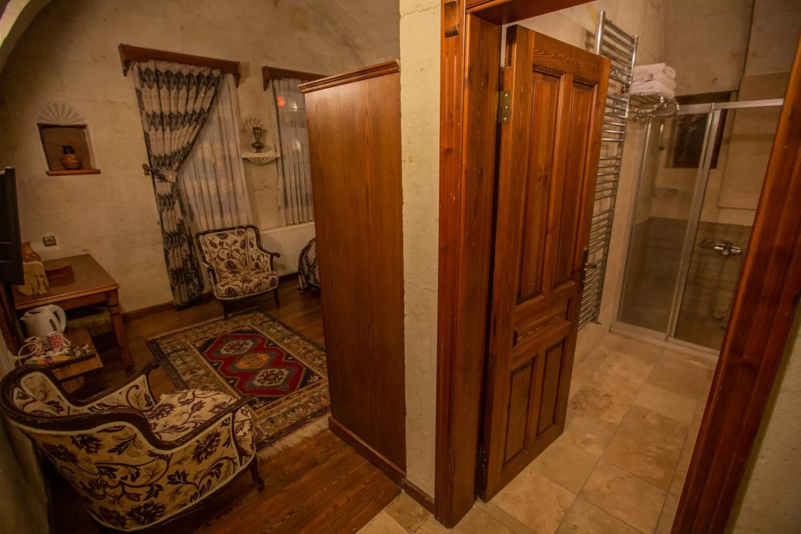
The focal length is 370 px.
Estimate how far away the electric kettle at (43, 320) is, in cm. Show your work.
Endpoints: (26, 330), (65, 313)
Actual size ≈ 29.1 cm
Apparent size = √((65 − 26)² + (330 − 313)²) = 43 px
Depth = focal length × actual size / apparent size = 370 × 29.1 / 43 = 250.4 cm
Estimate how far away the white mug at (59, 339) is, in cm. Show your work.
Endpoints: (48, 347), (70, 342)
Actual size ≈ 14.5 cm
Apparent size = √((70 − 48)² + (347 − 342)²) = 23 px
Depth = focal length × actual size / apparent size = 370 × 14.5 / 23 = 233.3 cm
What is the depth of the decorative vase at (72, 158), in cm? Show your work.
Endpoints: (70, 145), (70, 170)
Actual size ≈ 22.9 cm
Apparent size = 170 − 145 = 25 px
Depth = focal length × actual size / apparent size = 370 × 22.9 / 25 = 338.9 cm
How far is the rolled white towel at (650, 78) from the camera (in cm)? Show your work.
Endpoints: (632, 78), (675, 81)
Actual size ≈ 29.1 cm
Apparent size = √((675 − 632)² + (81 − 78)²) = 43 px
Depth = focal length × actual size / apparent size = 370 × 29.1 / 43 = 250.4 cm
